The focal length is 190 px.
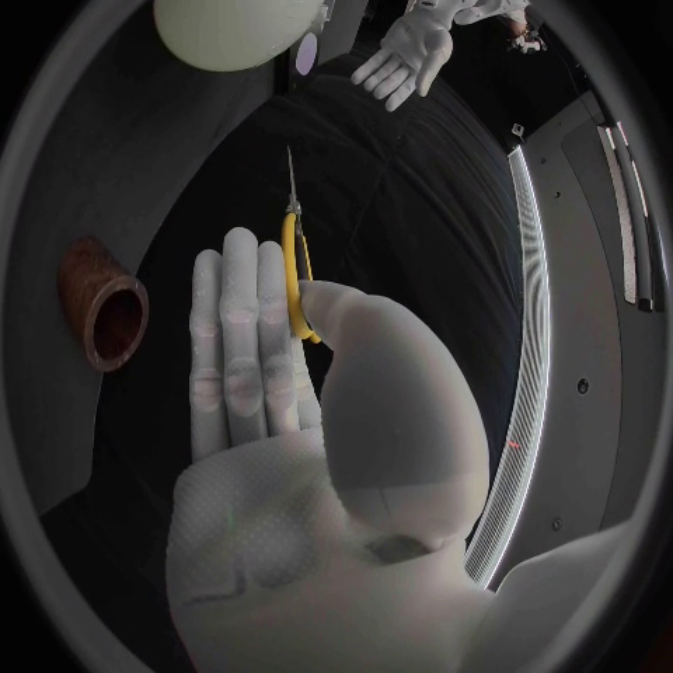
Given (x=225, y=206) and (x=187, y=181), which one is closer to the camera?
(x=187, y=181)

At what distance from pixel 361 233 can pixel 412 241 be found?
248 mm

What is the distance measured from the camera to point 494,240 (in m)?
0.929

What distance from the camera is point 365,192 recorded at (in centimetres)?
67.1

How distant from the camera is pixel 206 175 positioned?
494 millimetres

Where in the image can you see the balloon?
(232, 27)

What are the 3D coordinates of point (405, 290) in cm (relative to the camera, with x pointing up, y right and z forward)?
(14.0, 29.3, 69.7)

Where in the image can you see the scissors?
(295,258)

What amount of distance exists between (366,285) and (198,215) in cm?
61.6

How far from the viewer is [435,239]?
76.4 centimetres

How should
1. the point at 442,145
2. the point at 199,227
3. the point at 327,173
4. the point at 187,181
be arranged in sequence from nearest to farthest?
the point at 187,181
the point at 199,227
the point at 327,173
the point at 442,145

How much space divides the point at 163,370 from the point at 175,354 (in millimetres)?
65

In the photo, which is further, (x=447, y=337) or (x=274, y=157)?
(x=447, y=337)

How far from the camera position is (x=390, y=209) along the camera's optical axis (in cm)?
70.1

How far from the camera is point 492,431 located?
82.5cm

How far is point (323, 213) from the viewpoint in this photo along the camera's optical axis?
61.5 centimetres

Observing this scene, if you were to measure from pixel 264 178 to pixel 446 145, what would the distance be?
121.4 centimetres

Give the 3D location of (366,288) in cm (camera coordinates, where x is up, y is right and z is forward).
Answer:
(13.4, 12.5, 64.8)

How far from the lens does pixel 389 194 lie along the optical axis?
70.5 centimetres
